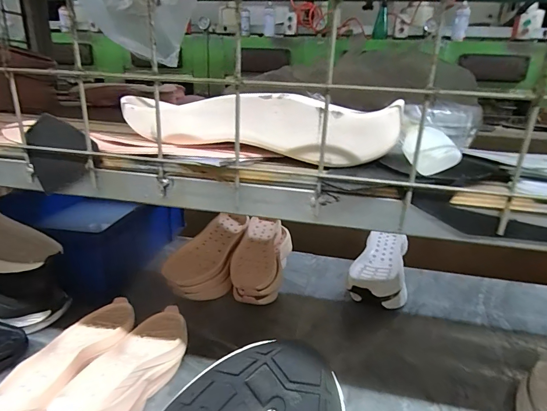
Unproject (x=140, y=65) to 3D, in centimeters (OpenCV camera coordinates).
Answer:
(-87.9, -92.3, 232.5)

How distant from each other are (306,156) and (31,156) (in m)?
0.254

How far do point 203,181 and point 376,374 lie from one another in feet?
1.661

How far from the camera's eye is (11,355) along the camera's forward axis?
1.845ft

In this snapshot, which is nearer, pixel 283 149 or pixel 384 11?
pixel 283 149

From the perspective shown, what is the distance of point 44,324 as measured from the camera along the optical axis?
26.16 inches

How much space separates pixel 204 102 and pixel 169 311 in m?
0.479

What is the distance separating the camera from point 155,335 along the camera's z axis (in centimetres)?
61.5

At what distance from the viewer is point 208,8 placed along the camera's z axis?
2.069m

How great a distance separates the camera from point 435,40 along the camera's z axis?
197.2 cm

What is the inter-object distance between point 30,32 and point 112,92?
0.561 meters

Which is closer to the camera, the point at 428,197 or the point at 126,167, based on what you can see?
the point at 428,197

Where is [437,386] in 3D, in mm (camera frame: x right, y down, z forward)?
(278, 306, 597)

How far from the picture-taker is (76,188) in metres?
0.328

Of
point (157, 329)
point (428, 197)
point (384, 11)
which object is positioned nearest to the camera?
point (428, 197)

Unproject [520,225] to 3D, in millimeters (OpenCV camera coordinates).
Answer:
(181, 15, 258)

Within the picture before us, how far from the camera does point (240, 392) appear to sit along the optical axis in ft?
0.732

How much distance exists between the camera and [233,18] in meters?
2.199

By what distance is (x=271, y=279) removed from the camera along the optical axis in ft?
2.436

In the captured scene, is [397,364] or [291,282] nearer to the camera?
[397,364]

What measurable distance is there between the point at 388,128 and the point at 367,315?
0.537 meters

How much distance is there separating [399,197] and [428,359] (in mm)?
498

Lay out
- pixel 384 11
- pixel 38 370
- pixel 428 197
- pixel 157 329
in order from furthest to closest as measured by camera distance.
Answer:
pixel 384 11
pixel 157 329
pixel 38 370
pixel 428 197
